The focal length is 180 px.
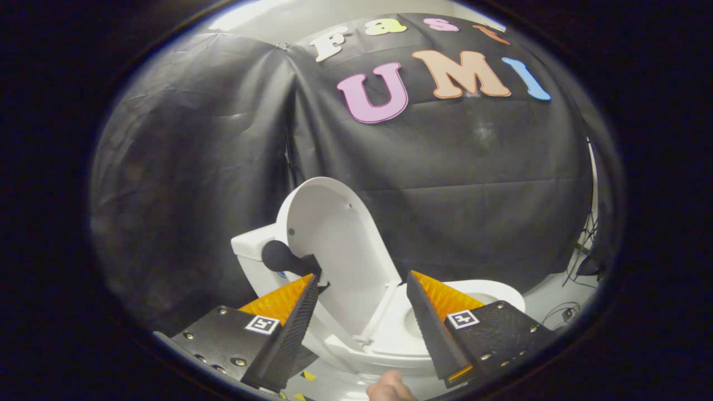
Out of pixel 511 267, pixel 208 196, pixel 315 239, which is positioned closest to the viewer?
pixel 315 239

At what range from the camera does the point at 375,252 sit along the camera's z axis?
0.555m

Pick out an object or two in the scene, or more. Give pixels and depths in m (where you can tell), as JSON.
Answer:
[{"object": "black knob-like handle", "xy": [281, 259]}, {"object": "tank", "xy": [250, 250], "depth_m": 0.248}, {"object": "white toilet", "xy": [390, 356]}]

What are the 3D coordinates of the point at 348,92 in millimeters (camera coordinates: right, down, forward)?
(-62, -638, 716)

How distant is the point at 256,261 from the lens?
0.255m

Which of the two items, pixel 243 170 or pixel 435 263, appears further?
pixel 435 263

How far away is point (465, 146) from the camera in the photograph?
0.591 m

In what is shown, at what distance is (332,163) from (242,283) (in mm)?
732

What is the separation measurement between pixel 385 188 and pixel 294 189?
0.404m

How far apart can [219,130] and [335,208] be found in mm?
623

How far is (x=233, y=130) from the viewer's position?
21.52 inches

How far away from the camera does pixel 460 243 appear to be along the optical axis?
680mm

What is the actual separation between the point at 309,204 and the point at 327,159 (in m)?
0.556

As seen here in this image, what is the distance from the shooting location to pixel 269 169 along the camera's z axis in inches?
26.19

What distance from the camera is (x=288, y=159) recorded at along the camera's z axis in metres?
0.767

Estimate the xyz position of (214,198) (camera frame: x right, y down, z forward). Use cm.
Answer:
(-52.8, -3.8, 49.9)

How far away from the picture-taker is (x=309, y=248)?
1.071 feet

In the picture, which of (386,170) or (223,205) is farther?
(386,170)
